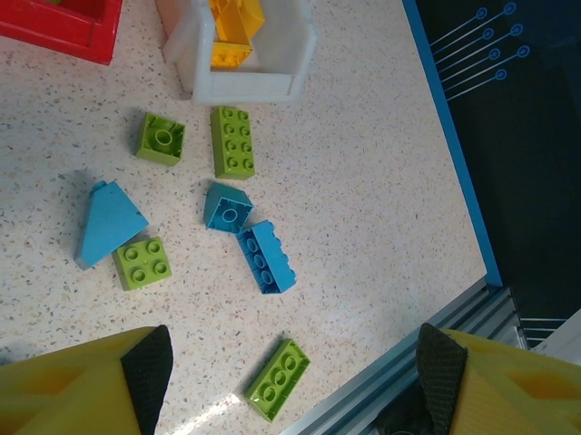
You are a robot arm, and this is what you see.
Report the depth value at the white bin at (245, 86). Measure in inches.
12.5
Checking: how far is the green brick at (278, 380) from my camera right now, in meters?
0.314
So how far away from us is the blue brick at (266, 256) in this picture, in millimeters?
305
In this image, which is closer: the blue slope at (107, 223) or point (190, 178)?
blue slope at (107, 223)
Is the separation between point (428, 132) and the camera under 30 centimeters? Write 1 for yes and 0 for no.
0
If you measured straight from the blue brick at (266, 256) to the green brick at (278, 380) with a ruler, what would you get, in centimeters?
11.2
